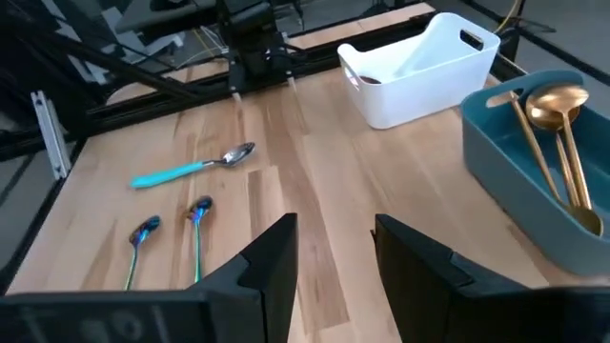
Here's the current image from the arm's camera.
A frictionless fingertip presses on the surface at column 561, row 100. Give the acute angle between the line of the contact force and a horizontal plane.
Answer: about 70°
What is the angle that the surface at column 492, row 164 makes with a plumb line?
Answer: about 9°
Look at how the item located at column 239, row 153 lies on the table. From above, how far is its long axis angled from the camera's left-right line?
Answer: about 13°
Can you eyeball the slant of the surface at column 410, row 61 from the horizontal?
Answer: about 73°
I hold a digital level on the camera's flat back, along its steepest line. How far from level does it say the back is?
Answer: about 44°
